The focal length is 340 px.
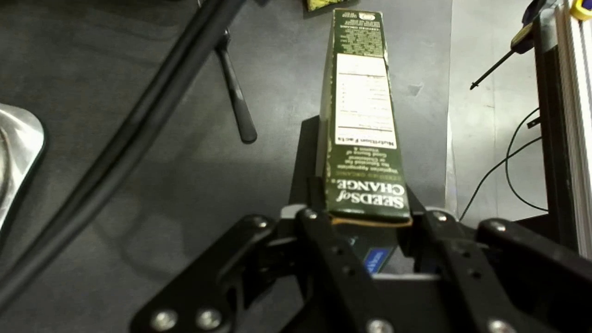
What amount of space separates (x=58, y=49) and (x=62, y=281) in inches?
8.75

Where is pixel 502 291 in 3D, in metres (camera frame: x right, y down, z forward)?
(0.050, 0.030, 0.082)

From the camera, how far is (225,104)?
329 mm

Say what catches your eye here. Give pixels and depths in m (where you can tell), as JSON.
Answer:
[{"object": "sponge", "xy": [321, 3]}, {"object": "black utensil", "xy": [239, 111], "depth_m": 0.326}]

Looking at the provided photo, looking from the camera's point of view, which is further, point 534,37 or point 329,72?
point 534,37

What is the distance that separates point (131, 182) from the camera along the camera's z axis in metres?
0.299

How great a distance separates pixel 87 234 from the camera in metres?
0.283

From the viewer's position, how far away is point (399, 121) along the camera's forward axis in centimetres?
33.9

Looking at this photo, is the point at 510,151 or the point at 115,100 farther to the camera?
the point at 510,151

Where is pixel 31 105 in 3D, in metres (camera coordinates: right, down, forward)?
(-0.245, -0.057, 0.314)

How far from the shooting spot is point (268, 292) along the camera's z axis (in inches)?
10.98

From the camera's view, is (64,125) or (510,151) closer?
(64,125)

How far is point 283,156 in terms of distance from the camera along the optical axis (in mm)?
317

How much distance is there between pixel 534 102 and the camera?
1452 mm

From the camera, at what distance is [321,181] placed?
160 mm

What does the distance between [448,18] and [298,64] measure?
0.185 meters

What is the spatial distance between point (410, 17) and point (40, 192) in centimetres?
40.5

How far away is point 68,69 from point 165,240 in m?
0.196
